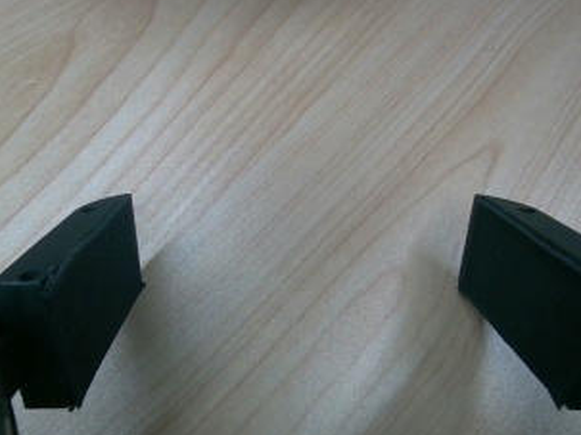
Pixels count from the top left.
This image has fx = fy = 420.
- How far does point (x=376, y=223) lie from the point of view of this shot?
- approximately 11.2 cm
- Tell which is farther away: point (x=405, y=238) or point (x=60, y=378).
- point (x=405, y=238)
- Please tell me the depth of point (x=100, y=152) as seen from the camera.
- approximately 11.7 cm
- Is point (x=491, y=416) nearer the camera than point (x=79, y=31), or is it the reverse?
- point (x=491, y=416)
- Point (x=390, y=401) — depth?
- approximately 9.3 cm
